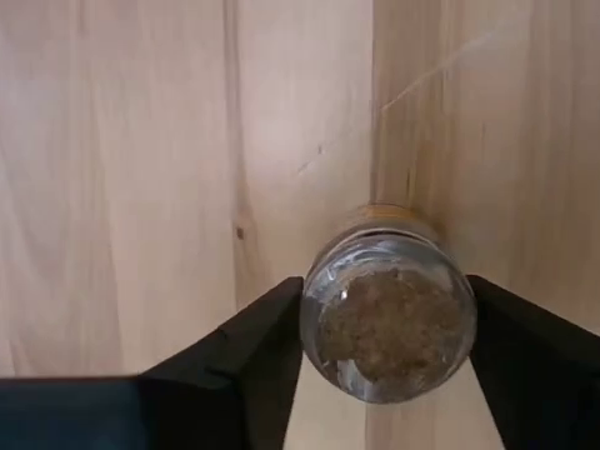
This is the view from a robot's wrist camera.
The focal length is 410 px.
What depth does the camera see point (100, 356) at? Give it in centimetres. The depth is 16.3 centimeters.
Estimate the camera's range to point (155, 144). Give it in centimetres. Maybe 14.2 centimeters.
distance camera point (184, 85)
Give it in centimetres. It's 13.6 centimeters away.
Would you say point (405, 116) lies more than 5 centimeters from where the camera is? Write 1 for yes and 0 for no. 1
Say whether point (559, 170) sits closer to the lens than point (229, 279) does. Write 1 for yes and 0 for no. 1
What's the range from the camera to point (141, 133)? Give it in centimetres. Around 14.2 centimeters.
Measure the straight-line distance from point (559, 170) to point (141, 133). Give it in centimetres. approx 13.6 centimeters
